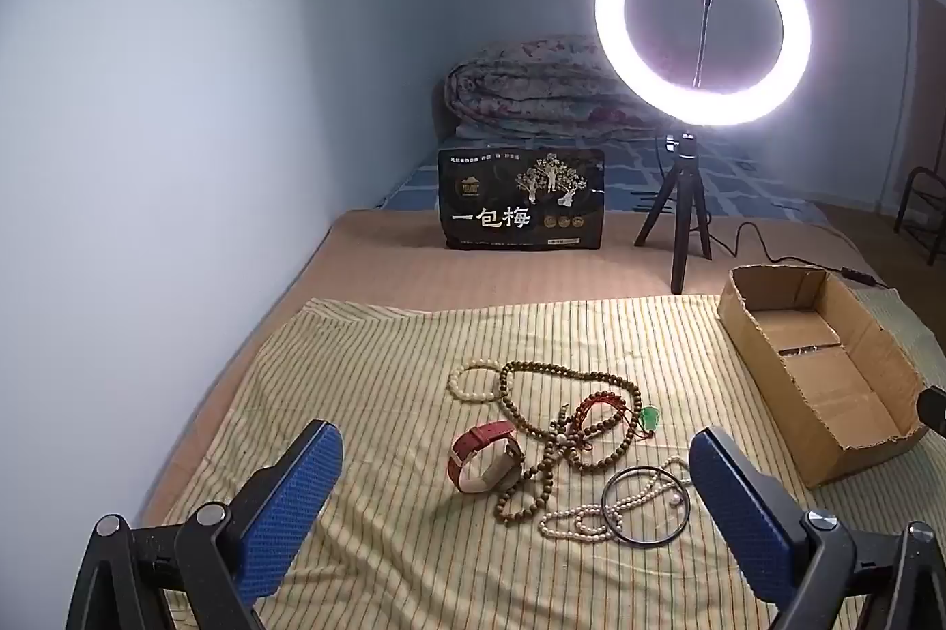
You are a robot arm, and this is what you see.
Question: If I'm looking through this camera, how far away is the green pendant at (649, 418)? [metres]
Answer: approx. 0.351 metres

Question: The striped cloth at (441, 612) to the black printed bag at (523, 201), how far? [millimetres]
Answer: approx. 507 millimetres

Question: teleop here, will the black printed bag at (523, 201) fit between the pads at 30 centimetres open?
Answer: yes

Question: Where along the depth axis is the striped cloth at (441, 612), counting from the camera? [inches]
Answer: approx. 8.9 inches

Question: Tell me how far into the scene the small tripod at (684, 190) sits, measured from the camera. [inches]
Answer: approx. 19.3 inches

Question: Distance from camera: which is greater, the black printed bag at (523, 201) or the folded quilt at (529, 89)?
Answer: the folded quilt

